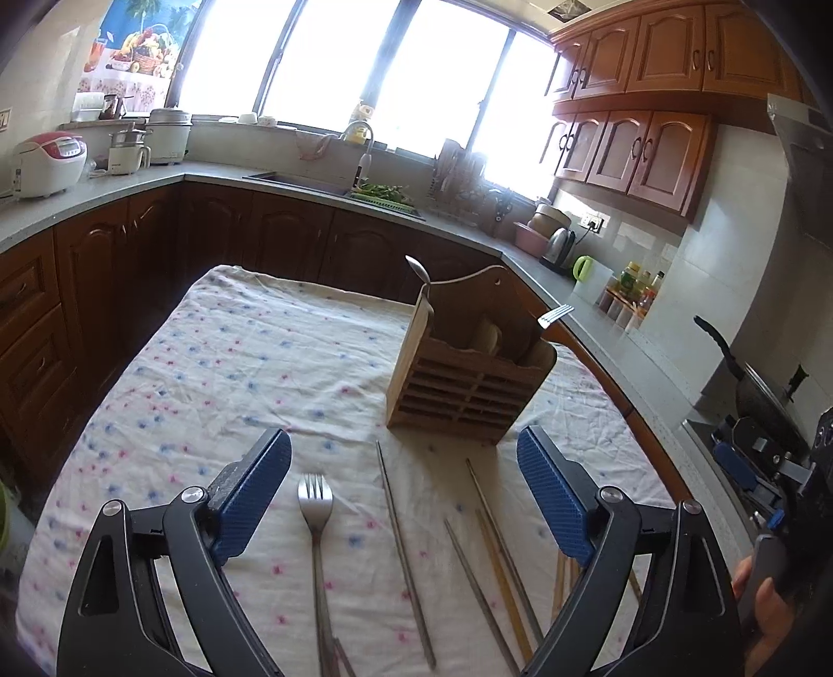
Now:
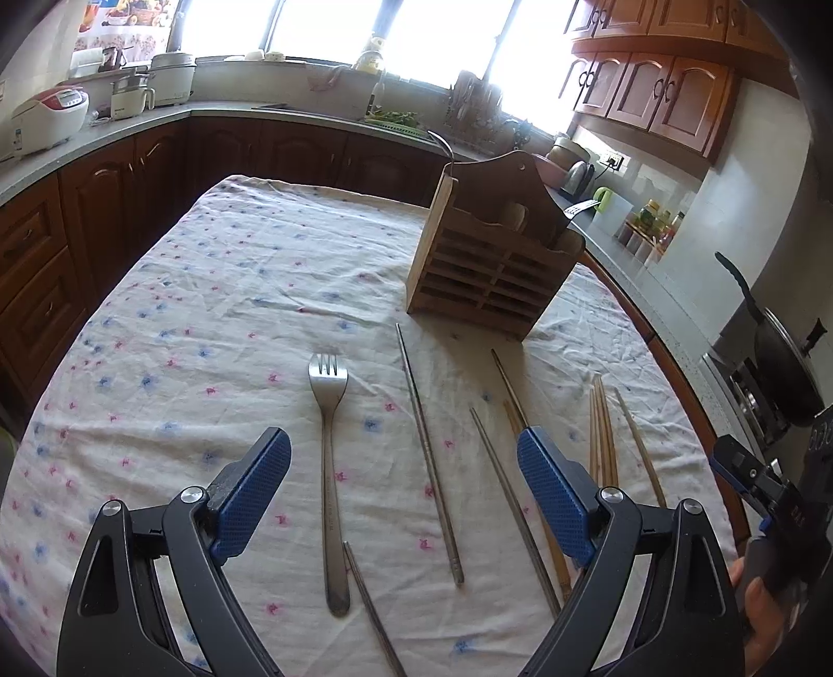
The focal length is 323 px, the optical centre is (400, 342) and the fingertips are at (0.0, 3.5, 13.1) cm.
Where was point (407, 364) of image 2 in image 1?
[386, 481]
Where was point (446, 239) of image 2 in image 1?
[422, 366]
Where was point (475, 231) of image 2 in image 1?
[449, 358]
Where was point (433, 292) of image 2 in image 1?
[411, 410]
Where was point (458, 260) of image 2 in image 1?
[434, 383]
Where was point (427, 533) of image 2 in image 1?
[404, 628]
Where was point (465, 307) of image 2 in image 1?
[441, 421]
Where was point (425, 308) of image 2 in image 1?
[403, 423]
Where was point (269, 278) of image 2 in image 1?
[257, 394]
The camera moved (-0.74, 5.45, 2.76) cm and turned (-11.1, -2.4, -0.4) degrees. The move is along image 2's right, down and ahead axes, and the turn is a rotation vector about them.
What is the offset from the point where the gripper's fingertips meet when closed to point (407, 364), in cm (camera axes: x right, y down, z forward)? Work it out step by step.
Match in image 1: (386, 481)
Lens distortion: too large to triangulate
Depth ≈ 26.8 cm
Right of the camera = (x − centre x) × depth ÷ focal length = (407 − 400) × 26.8 ÷ 323 = 0.6 cm
Down from the camera = (y − centre y) × depth ÷ focal length = (364 − 342) × 26.8 ÷ 323 = 1.8 cm
Offset = (right, down, depth) − fingertips = (0.6, 1.8, 26.8) − (0.0, 3.5, 13.1) = (0.6, -1.7, 13.7) cm
Between the fingers? no
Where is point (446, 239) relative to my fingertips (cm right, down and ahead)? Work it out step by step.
Match in image 1: (422, 366)
Lens distortion: too large to triangulate
Depth ≈ 26.9 cm
Right of the camera ≈ 4.0 cm
Down from the camera ≈ -8.9 cm
Offset = (right, down, depth) − fingertips = (4.0, -8.9, 26.9) − (0.0, 3.5, 13.1) = (4.0, -12.4, 13.8) cm
Between the fingers? no
